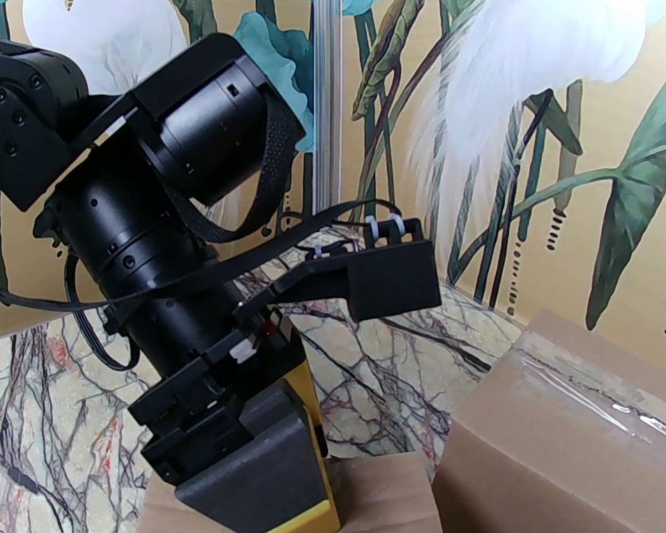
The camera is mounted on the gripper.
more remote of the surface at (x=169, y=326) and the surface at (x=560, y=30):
surface at (x=560, y=30)
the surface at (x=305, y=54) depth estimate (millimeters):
734
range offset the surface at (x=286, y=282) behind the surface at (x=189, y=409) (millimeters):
46
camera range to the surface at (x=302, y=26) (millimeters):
705
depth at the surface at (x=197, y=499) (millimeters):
152
